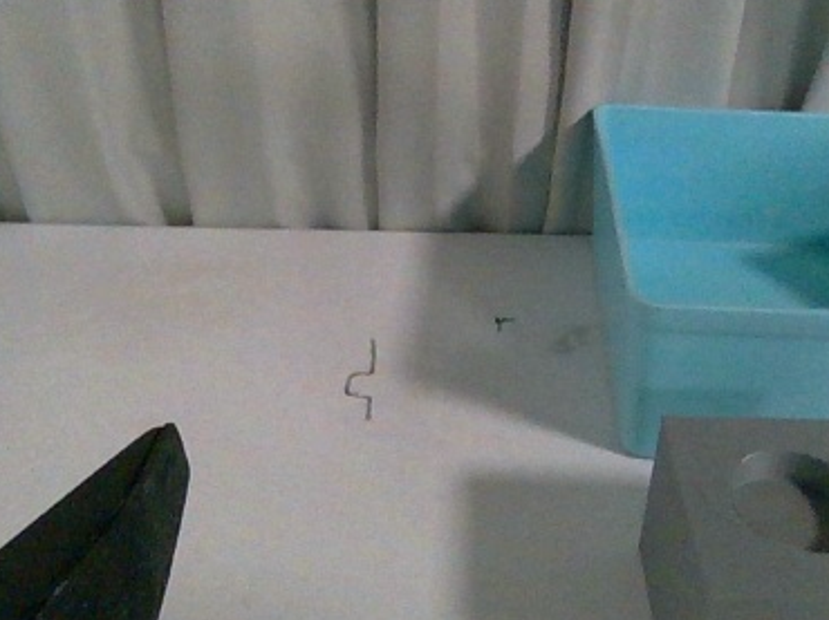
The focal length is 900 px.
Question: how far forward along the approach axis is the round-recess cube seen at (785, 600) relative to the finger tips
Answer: 120 mm

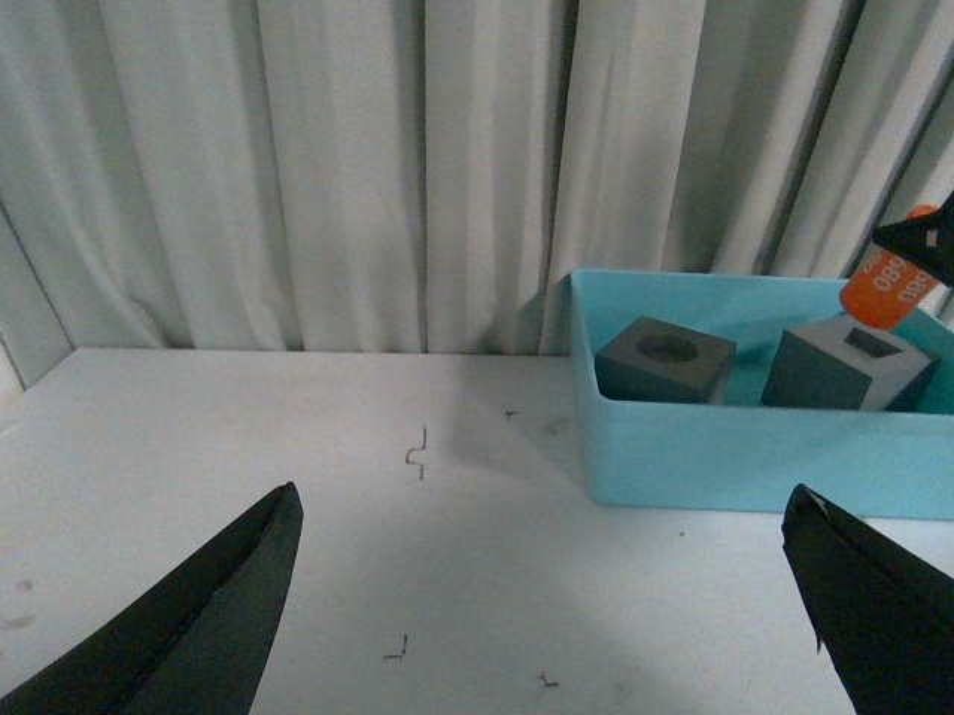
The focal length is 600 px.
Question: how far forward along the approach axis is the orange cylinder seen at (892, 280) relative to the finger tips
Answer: 299 mm

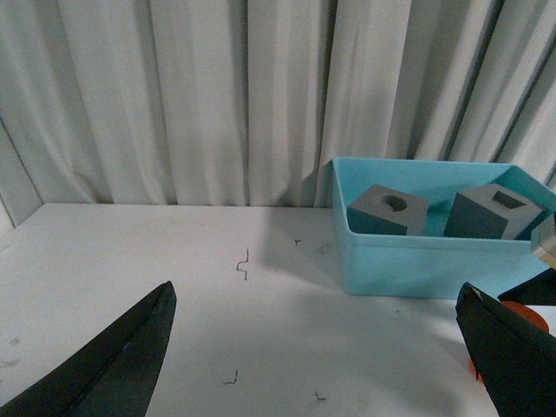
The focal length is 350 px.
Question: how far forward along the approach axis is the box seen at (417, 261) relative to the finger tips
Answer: 257 mm

